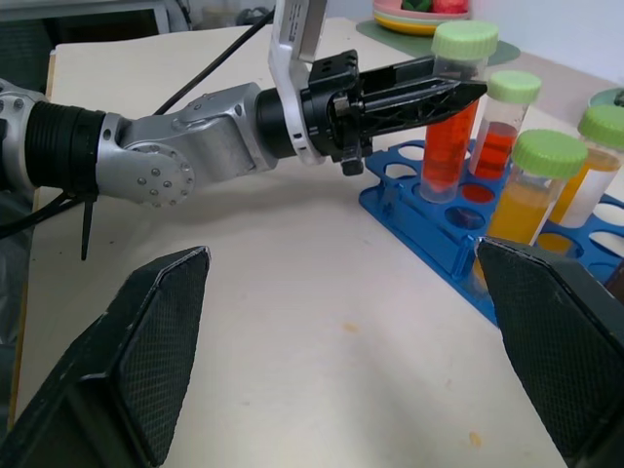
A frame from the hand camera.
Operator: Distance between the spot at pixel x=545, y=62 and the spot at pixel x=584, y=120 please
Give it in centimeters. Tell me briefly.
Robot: About 52.0 cm apart.
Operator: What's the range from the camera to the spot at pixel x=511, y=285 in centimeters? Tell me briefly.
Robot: Estimated at 8.5 cm.
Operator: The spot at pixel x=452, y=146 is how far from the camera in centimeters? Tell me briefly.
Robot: About 27.0 cm from the camera.
